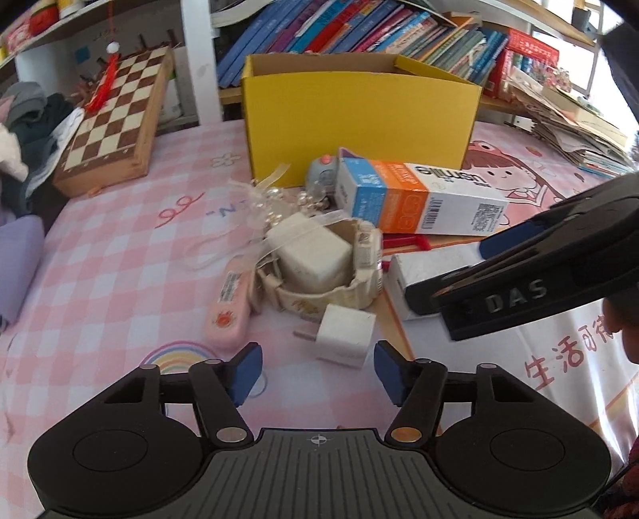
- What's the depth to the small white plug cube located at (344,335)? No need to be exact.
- 16cm
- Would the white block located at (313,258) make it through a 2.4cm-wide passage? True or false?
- false
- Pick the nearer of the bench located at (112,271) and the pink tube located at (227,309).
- the pink tube
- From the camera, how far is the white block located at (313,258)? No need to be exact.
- 17cm
